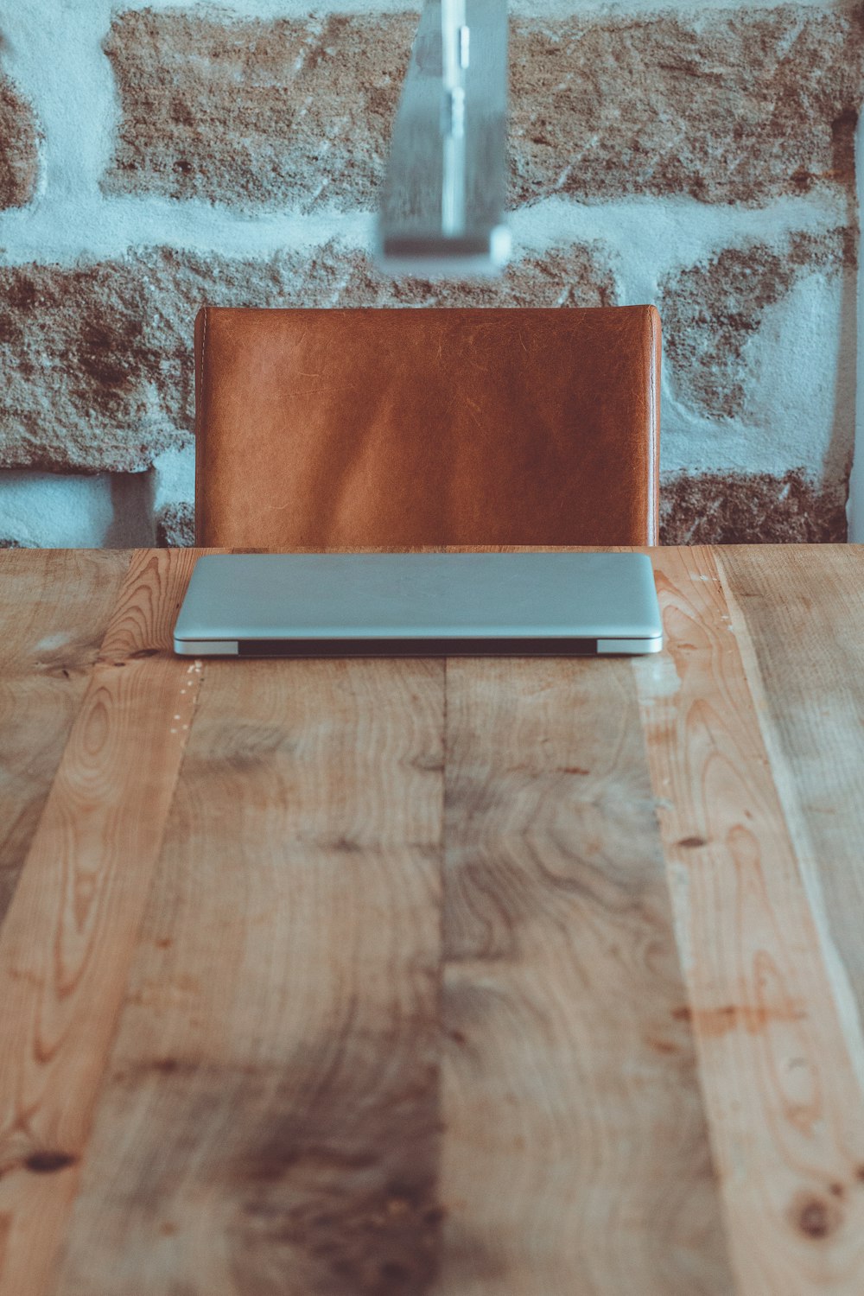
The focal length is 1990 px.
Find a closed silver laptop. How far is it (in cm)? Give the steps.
Pixel: (419, 604)
Endpoints: (181, 608), (656, 604)
Apparent size = sqrt((656 - 181)**2 + (608 - 604)**2) = 475 px
Real size ~ 33.0 cm
Depth = focal length * real size / apparent size = 1990 * 33.0 / 475 = 138.3 cm
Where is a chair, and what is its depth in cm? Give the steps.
Pixel: (425, 427)
Endpoints: (196, 430), (658, 422)
Apparent size = sqrt((658 - 196)**2 + (430 - 422)**2) = 462 px
Real size ~ 40.3 cm
Depth = focal length * real size / apparent size = 1990 * 40.3 / 462 = 173.6 cm
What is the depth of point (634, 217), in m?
2.192
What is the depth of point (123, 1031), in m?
1.055
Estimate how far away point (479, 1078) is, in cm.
102.8
